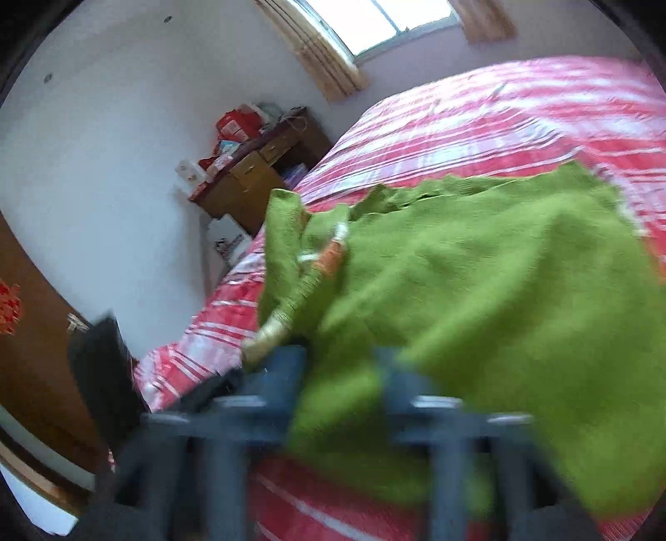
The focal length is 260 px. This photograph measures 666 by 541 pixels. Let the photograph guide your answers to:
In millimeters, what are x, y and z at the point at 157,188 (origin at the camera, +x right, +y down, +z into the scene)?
(-1309, -721, 1462)

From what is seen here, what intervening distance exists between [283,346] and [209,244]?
1904 millimetres

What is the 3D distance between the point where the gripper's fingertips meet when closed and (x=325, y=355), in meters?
0.05

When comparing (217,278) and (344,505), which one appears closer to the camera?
(344,505)

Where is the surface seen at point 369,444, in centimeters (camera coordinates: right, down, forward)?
(1.9, 8.8, 12.2)

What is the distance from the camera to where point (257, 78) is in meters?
1.71

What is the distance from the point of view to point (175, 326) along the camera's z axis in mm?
1562

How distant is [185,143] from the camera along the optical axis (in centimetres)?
159.9

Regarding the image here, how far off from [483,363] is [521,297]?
4.4 cm

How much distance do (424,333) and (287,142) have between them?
1973 millimetres

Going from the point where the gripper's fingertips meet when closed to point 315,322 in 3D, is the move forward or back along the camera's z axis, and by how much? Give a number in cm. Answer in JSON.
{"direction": "forward", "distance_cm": 6.5}

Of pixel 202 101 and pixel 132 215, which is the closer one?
pixel 132 215

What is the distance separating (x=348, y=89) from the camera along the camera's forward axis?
1546 mm

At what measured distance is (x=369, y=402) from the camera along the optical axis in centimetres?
13.0

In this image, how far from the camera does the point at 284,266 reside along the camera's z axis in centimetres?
22.4

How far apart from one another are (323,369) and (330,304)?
5.6cm

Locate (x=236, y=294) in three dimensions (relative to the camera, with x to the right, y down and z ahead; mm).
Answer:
(-141, 12, 350)

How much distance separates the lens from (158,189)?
146.8 centimetres

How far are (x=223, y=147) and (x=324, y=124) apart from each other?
0.91m

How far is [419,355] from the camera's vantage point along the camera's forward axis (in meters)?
0.13

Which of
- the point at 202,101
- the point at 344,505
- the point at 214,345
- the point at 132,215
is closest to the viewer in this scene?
the point at 344,505

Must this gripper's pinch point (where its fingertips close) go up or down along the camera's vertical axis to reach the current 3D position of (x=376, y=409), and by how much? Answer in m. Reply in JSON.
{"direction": "down", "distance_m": 0.031}

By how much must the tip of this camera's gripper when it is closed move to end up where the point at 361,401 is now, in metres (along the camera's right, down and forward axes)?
(0.014, 0.029, 0.004)

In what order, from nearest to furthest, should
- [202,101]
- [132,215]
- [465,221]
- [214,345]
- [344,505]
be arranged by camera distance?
[344,505] < [465,221] < [214,345] < [132,215] < [202,101]

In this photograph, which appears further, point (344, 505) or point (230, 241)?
point (230, 241)

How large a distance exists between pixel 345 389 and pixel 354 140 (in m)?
0.67

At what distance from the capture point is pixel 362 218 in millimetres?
297
